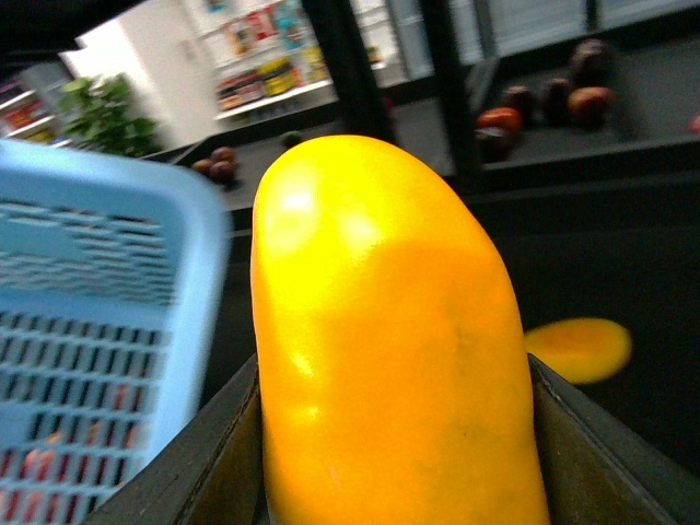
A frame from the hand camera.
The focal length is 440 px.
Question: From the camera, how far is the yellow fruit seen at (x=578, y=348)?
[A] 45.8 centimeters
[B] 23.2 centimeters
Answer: [A] 45.8 centimeters

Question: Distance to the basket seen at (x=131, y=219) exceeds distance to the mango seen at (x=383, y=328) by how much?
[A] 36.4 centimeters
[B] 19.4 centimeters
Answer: [B] 19.4 centimeters

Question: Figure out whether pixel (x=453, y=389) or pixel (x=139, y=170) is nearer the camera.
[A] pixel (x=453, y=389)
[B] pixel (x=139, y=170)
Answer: [A] pixel (x=453, y=389)

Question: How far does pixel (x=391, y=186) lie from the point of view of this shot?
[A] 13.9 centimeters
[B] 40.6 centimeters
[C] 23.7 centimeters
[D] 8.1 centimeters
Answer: [D] 8.1 centimeters

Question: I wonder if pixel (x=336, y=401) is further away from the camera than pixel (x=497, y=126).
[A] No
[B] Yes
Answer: [A] No

